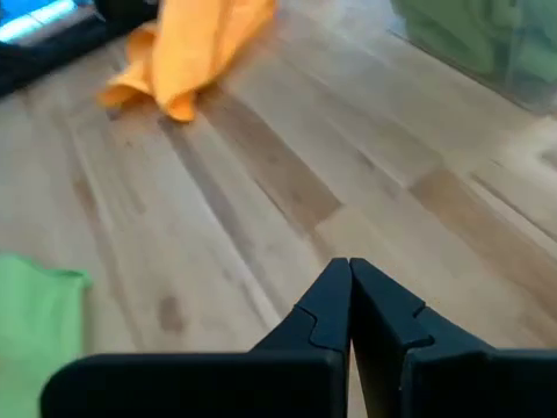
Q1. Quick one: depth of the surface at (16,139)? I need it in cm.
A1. 47.9

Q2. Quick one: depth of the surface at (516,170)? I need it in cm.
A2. 26.8

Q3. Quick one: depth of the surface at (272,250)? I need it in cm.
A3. 29.0

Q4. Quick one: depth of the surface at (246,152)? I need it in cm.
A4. 35.9

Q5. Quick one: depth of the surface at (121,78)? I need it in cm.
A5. 43.7

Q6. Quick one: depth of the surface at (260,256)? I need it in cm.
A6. 29.0

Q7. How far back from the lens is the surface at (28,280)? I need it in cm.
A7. 31.3

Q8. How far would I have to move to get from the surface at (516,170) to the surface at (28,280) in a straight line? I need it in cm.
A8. 38.7

